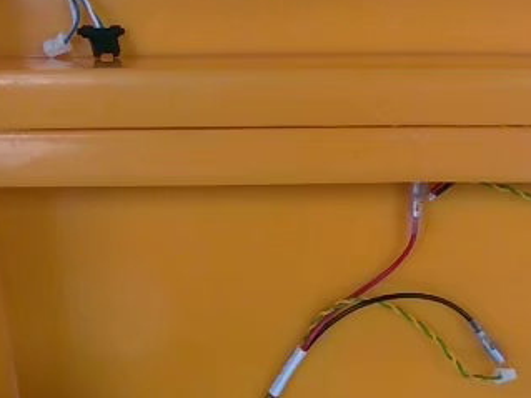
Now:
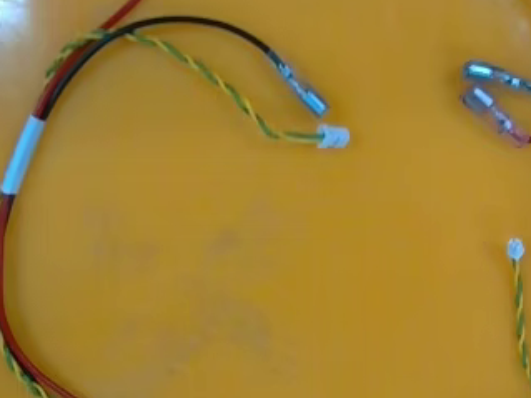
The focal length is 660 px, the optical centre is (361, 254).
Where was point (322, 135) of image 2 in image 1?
[498, 376]
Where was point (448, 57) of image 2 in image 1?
out of view
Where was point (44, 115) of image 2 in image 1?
[306, 348]
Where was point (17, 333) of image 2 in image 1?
out of view
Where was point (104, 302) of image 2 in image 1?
out of view
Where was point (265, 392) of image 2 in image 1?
out of view
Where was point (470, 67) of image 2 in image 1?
out of view
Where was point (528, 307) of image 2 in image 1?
out of view
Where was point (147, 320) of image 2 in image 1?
out of view
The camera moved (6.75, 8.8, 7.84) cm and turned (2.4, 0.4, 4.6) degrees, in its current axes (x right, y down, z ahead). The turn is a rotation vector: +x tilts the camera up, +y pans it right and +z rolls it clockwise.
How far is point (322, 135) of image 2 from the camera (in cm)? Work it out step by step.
Match in image 1: (498, 376)
Lens distortion: small
Without the rotation = (498, 376) rotated by (-2.4, -0.4, -4.6) degrees = (505, 393)
Shift in y = 393 - 135 = 258 px
Pixels from centre = 393 - 254 = 139 px
Depth = (focal length * move down - pixels from centre * move ahead) / shift = (660 * 8.8 - 139 * 7.84) / 258 = (5808 - 1089.76) / 258 = 4718.24 / 258 = 18.3 cm
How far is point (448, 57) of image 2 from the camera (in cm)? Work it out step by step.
Match in image 1: out of view, so can't triangulate
Depth by eye ~ 18.2 cm
